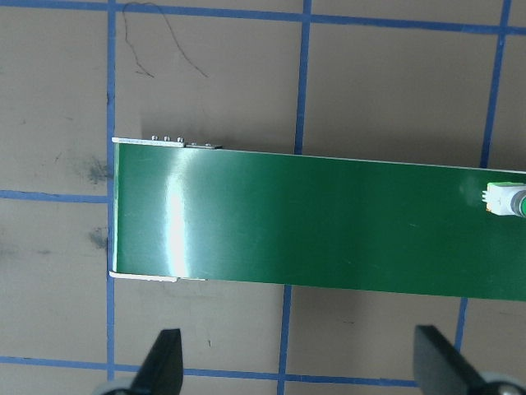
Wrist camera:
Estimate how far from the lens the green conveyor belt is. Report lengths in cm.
about 43.4 cm
